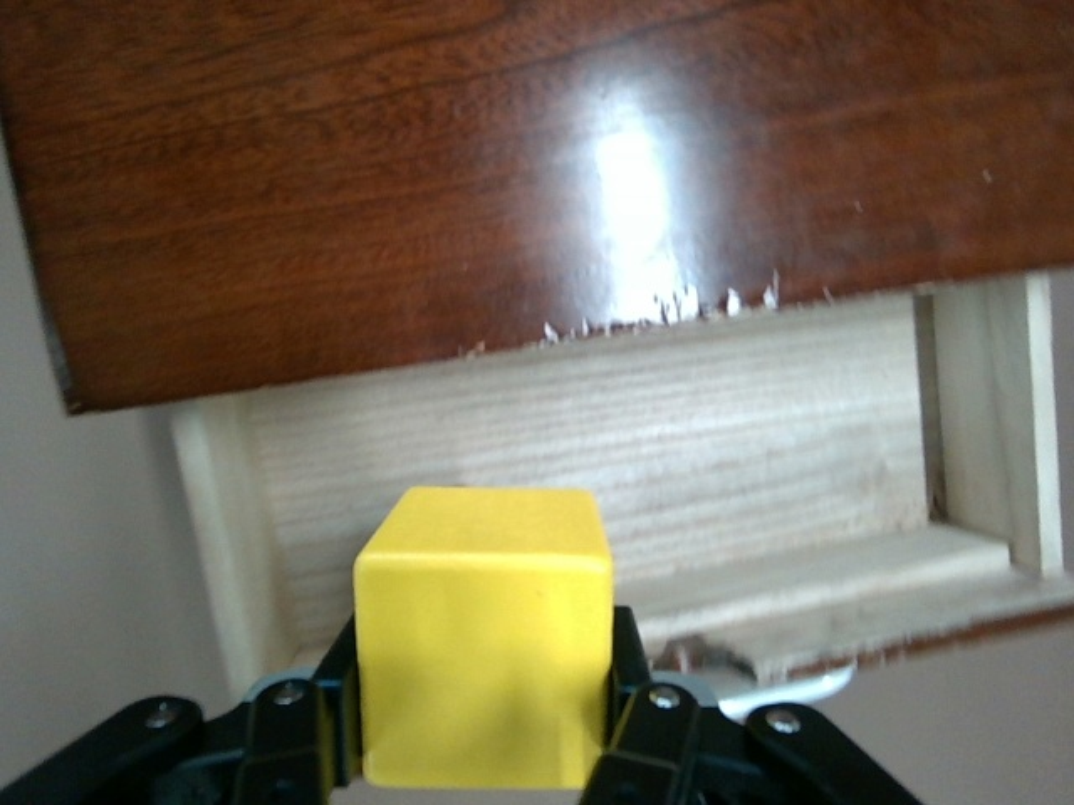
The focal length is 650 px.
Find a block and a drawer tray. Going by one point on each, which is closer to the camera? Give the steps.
Block: pixel (484, 634), depth: about 12.4 cm
Drawer tray: pixel (672, 453), depth: about 28.6 cm
Depths: 12.4 < 28.6
Closer to the camera: block
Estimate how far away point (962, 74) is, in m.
0.198
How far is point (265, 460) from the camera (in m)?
0.265
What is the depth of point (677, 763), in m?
0.095
